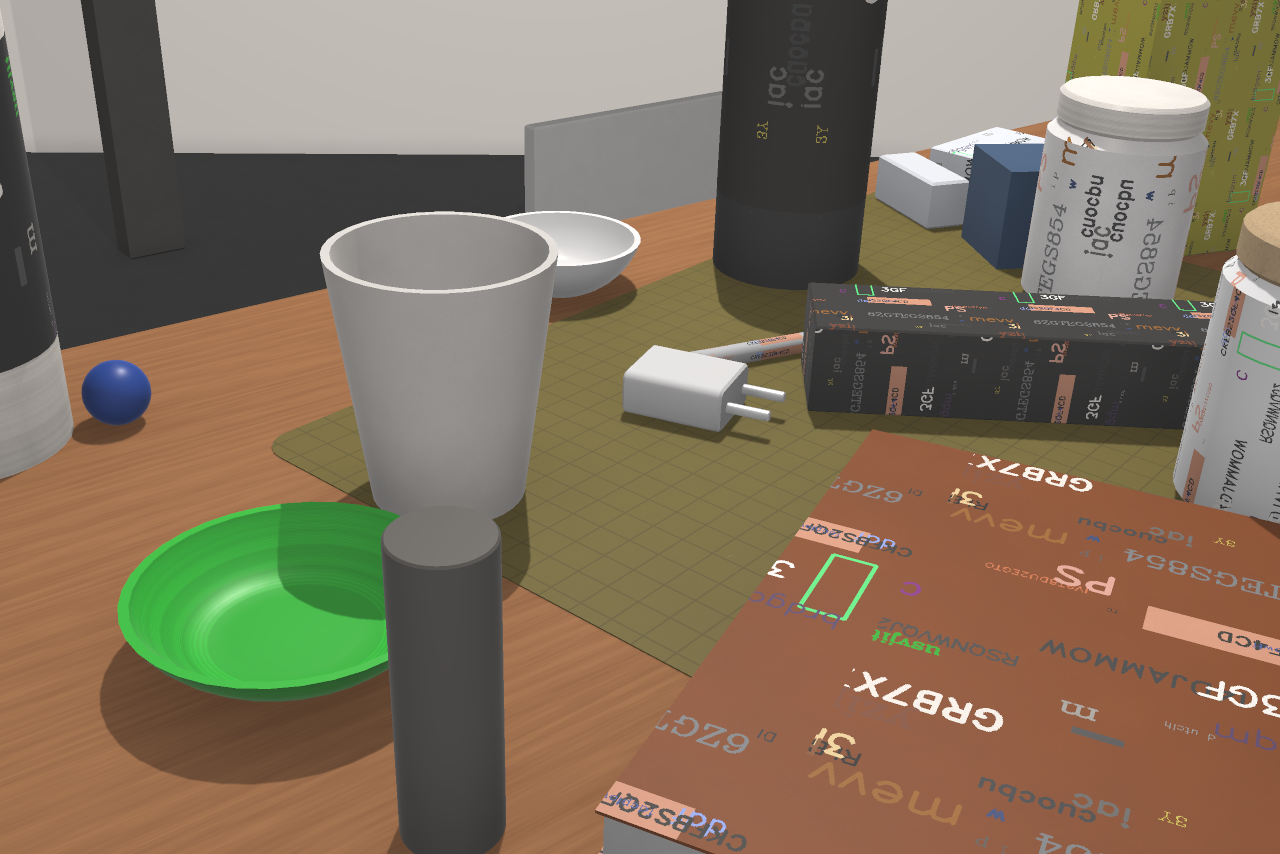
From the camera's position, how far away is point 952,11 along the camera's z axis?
327.5cm

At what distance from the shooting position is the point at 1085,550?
0.445 meters

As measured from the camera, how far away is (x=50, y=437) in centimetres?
51.2

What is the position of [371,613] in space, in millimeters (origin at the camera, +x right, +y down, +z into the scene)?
(-83, 58, 425)

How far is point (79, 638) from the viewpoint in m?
0.416

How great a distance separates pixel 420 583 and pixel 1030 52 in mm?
3330

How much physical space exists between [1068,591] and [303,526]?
0.796 ft

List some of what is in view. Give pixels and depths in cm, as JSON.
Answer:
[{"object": "box", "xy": [1002, 355], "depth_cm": 55.1}, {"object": "cylinder", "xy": [446, 678], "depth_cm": 31.3}]

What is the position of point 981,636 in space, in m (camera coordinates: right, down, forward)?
(0.099, 0.061, 0.401)

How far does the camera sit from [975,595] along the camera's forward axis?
1.378 ft

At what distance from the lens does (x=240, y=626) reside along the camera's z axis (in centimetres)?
41.7

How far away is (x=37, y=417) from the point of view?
0.504m

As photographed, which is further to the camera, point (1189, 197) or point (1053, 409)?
point (1189, 197)

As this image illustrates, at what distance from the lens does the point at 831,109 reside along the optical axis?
2.125 ft

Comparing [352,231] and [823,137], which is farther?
[823,137]

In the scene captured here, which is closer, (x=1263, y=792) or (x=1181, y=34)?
(x=1263, y=792)

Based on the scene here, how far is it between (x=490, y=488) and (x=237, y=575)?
0.089 metres

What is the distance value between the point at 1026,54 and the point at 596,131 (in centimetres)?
124.2
